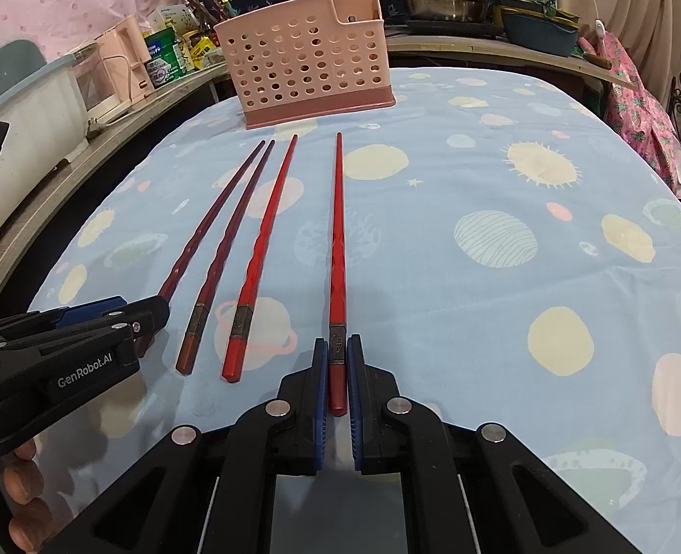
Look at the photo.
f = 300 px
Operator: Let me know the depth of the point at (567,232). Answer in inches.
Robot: 5.7 inches.
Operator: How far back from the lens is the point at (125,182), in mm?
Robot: It's about 333 millimetres away.
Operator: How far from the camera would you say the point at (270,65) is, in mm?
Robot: I'd estimate 276 millimetres.
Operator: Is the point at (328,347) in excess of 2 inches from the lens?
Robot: yes
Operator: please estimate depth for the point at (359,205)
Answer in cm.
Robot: 19.1 centimetres.
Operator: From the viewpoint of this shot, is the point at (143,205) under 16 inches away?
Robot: yes
